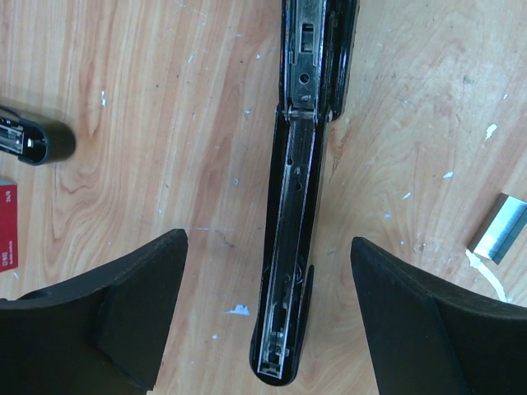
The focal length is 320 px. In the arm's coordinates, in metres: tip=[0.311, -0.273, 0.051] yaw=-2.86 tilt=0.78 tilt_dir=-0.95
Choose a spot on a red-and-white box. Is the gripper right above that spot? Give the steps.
Red-and-white box: pixel (8, 188)
Going straight down, the gripper lands at: (272, 236)
Gap right in the picture ≈ -0.208 m
Gap up in the picture ≈ 0.009 m
Picture right, in the arm's axes = (cos(yaw), sin(yaw)) = (cos(-2.86), sin(-2.86)) = (-0.961, -0.278)
Picture up, in the arm's axes = (-sin(yaw), cos(yaw)) = (0.278, -0.961)
Move = gap right * picture right + gap up * picture up = -0.208 * (-0.961, -0.278) + 0.009 * (0.278, -0.961) = (0.202, 0.049) m
Goal = tip + move = (0.311, -0.273) + (0.202, 0.049) = (0.513, -0.224) m
Distance to move = sqrt(0.202^2 + 0.049^2) = 0.208 m
Lined up (within 0.02 m)? 0.208 >= 0.02, so no
